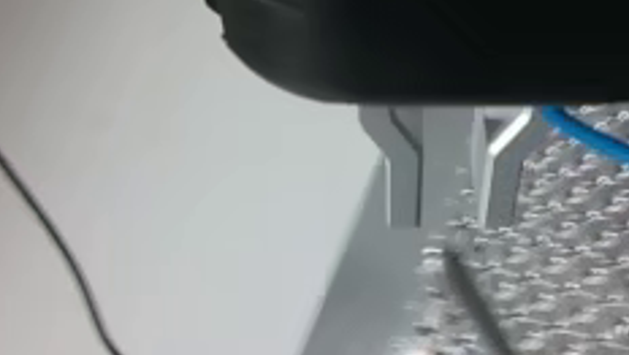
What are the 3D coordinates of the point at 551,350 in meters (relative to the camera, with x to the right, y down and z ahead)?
(0.111, 0.082, 0.380)

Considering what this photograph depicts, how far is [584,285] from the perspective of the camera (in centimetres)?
38.8

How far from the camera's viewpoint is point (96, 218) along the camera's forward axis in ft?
1.737

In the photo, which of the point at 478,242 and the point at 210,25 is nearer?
the point at 478,242

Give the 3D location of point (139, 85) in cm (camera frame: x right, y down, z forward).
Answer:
(-11.9, -6.3, 57.7)

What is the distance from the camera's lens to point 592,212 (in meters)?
0.404

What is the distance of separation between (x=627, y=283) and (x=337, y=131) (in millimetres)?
193

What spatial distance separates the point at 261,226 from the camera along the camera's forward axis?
480 mm

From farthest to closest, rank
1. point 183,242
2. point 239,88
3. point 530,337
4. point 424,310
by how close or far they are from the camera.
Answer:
point 239,88
point 183,242
point 424,310
point 530,337

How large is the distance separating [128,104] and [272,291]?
18.9 cm

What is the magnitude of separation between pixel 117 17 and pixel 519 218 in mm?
348

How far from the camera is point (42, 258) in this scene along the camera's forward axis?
21.03 inches

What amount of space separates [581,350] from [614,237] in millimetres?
59

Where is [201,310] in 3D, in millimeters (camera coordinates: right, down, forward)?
(-62, 74, 468)

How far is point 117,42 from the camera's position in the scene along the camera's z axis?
606 mm

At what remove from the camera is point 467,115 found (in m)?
0.458

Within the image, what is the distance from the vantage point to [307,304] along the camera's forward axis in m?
0.444

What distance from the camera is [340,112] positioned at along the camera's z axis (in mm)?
503

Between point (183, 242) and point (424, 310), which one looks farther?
point (183, 242)

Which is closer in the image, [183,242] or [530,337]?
[530,337]

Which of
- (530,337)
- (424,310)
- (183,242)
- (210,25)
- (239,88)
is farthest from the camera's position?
(210,25)

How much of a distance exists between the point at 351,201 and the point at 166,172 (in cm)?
13.0

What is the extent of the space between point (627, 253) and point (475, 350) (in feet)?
0.287
